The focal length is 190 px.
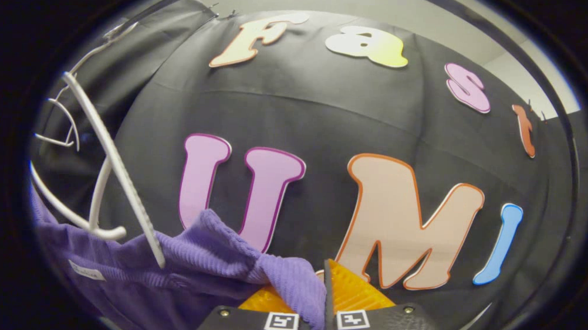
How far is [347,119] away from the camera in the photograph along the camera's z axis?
0.356 m

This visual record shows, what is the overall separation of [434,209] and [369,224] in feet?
0.475

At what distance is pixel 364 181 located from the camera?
0.303 metres

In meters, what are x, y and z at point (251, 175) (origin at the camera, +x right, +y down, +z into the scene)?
(-0.086, 0.023, 0.374)

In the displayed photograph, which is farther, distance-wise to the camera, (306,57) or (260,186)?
(306,57)

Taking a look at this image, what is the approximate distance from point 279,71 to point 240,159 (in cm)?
26.5

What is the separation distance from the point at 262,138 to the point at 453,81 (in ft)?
1.960

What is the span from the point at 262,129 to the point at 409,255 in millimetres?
411

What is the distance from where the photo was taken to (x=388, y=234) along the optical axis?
0.281 metres

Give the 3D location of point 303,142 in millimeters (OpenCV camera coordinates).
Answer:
(18, -50, 361)

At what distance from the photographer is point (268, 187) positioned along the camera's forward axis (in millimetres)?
355

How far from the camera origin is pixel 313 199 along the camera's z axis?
332mm

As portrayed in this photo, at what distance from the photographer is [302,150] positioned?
357 mm

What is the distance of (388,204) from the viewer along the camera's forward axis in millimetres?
289

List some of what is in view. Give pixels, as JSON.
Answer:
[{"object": "white hanger", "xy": [120, 169]}, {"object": "purple garment", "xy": [195, 266]}]

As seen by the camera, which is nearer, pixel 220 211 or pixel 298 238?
pixel 298 238

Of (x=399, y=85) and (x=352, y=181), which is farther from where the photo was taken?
(x=399, y=85)

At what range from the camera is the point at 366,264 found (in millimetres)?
281
